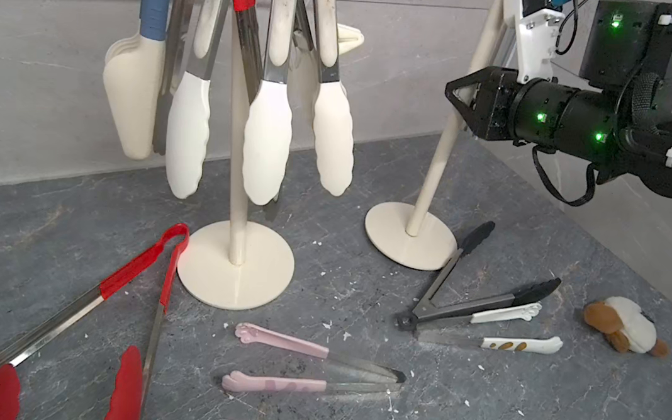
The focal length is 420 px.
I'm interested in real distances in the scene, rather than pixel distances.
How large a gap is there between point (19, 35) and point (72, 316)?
31.3 centimetres

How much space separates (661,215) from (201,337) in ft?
2.33

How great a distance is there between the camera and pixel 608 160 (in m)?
0.36

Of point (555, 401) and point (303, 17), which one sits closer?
point (303, 17)

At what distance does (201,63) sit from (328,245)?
32.6 centimetres

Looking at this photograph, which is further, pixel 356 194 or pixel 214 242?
pixel 356 194

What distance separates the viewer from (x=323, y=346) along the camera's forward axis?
0.46 meters

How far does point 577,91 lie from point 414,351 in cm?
29.5

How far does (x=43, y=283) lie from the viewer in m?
0.45

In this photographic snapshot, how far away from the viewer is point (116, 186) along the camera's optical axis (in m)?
0.58

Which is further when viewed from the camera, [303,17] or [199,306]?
[199,306]

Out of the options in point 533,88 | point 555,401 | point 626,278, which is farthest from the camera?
point 626,278

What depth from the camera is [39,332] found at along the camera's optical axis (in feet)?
1.27

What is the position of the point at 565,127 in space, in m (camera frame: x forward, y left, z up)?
(0.384, -0.208, 0.069)

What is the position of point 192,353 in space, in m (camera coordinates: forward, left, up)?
(0.422, 0.144, -0.136)

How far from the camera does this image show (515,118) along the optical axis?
42.6 centimetres

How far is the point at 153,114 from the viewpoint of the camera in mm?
355

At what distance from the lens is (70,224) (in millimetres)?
518

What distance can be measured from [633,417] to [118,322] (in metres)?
0.57

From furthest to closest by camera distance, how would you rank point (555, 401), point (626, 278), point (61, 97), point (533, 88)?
point (626, 278) > point (61, 97) > point (555, 401) > point (533, 88)

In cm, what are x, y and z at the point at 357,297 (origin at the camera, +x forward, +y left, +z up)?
(51.6, -2.6, -10.1)

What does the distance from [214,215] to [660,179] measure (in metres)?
0.49

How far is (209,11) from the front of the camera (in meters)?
0.28
